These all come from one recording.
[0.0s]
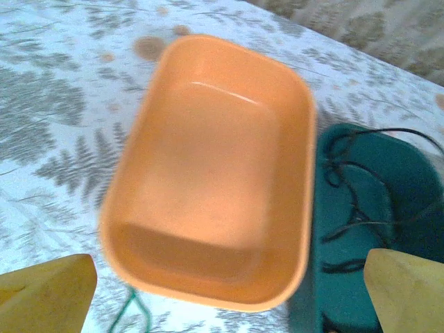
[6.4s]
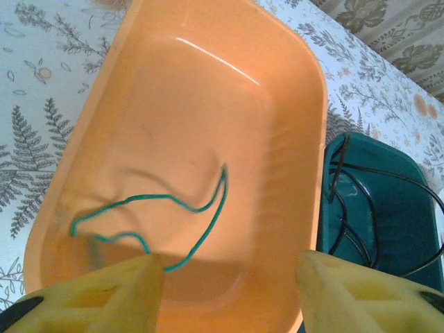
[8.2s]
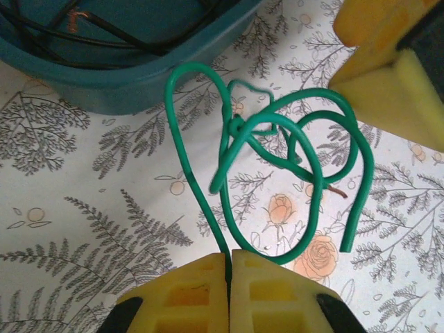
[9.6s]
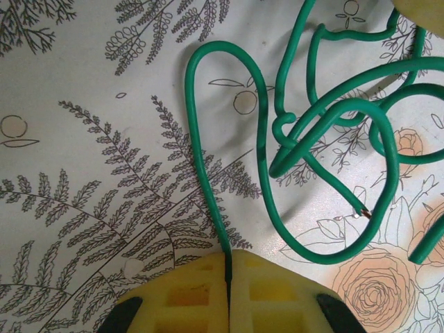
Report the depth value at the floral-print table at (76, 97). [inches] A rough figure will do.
I'd say 3 inches.
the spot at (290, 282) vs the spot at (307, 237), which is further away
The spot at (307, 237) sits farther back.
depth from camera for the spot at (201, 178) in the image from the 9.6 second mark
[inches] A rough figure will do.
It's 4 inches away.
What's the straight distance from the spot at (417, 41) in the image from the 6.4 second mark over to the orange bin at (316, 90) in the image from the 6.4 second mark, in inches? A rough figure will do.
Just about 12 inches.
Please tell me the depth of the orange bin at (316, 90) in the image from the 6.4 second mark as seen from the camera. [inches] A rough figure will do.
The orange bin at (316, 90) in the image from the 6.4 second mark sits about 9 inches away.
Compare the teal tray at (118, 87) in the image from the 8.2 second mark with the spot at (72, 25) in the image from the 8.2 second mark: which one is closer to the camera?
The teal tray at (118, 87) in the image from the 8.2 second mark is closer.
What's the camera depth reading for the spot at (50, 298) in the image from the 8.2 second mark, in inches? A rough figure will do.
The spot at (50, 298) in the image from the 8.2 second mark sits about 5 inches away.
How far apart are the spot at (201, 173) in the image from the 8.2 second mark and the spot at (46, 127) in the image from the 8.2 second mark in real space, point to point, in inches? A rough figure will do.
Close to 3 inches.
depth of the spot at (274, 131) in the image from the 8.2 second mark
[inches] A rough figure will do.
Close to 7 inches.
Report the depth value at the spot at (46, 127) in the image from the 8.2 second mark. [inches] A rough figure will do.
It's 6 inches away.
